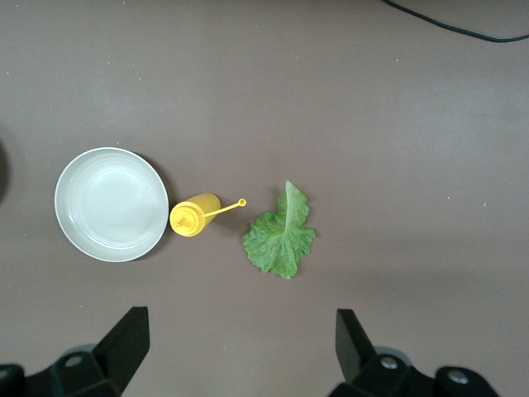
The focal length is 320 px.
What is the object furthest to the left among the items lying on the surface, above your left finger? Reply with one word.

Plate

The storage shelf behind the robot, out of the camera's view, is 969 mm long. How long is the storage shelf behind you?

969 mm

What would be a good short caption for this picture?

Everyday kitchen items laid out on a plain surface before a robot gripper.

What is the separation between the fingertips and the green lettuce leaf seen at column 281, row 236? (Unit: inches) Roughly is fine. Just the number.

15

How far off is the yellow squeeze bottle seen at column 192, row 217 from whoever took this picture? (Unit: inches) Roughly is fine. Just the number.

16

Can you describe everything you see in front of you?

A round white plate, a small yellow bottle with a thin spout and a green leaf lie in a rough row on a plain grey-brown surface. Two black gripper fingers reach in from the bottom edge, and a dark cable crosses the top right corner.

